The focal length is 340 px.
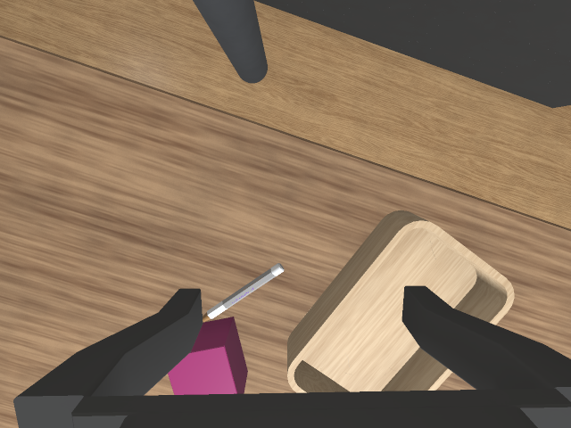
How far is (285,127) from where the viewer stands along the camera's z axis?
1000mm

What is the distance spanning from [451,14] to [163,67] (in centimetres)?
74.5

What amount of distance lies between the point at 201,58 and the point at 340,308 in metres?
0.91

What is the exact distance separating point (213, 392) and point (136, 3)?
1050 mm

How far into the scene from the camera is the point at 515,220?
31.2 cm

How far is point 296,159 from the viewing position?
30.2cm

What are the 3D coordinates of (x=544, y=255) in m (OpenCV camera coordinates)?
(0.244, 0.039, 0.318)

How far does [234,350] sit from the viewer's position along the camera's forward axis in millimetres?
305

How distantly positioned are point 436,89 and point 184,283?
951 mm

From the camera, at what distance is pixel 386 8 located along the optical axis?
0.74m

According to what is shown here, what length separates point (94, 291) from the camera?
0.33m

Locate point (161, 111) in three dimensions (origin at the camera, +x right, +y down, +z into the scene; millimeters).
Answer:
(-108, -90, 294)

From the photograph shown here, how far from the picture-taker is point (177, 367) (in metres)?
0.28

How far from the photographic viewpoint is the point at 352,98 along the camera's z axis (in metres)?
0.98
